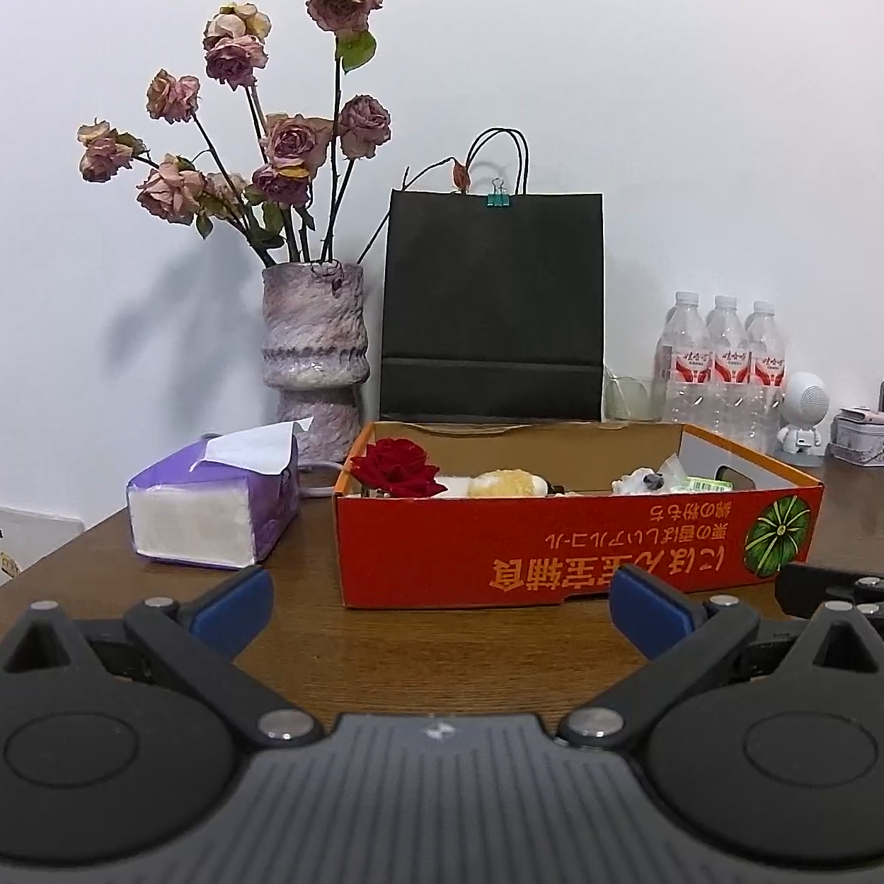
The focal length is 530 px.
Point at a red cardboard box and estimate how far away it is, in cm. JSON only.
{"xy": [408, 553], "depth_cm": 29.0}
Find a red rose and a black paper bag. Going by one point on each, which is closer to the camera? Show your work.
Red rose: at (392, 466), depth ≈ 32.9 cm
Black paper bag: at (494, 294), depth ≈ 58.3 cm
Compare the depths: 32.9 < 58.3
Closer to the camera: red rose
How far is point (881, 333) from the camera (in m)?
0.648
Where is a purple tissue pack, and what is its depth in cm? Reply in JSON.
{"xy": [219, 514], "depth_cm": 33.2}
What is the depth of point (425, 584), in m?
0.296
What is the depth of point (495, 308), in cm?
58.5
